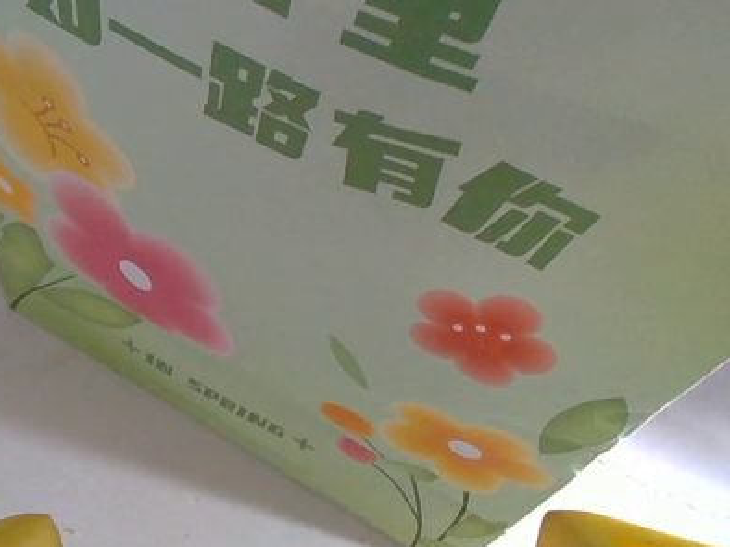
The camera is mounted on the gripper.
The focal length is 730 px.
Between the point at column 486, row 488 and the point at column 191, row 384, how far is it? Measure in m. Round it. About 0.11 m
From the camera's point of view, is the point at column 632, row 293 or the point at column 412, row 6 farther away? The point at column 632, row 293
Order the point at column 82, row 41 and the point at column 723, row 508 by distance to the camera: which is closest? The point at column 82, row 41
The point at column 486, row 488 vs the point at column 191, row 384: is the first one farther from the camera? No
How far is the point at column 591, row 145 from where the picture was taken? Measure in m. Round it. About 0.11 m
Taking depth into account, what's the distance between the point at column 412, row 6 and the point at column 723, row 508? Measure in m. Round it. About 0.28 m
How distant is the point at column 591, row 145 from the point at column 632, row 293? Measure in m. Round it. About 0.03 m
